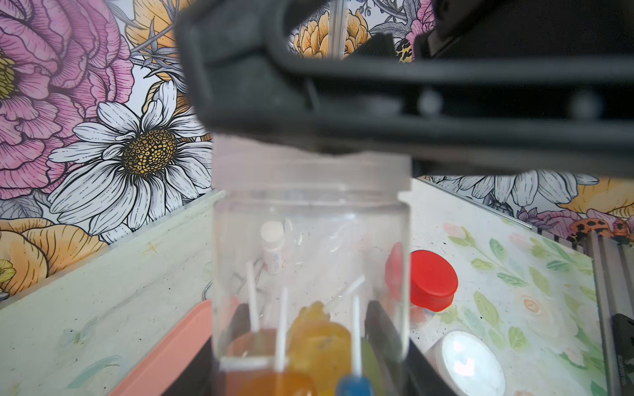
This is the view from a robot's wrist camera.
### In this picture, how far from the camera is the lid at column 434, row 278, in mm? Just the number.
290

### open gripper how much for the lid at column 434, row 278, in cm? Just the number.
6.1

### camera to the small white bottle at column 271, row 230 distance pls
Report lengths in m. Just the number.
0.057

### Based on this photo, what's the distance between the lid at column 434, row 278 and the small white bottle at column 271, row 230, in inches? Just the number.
12.0

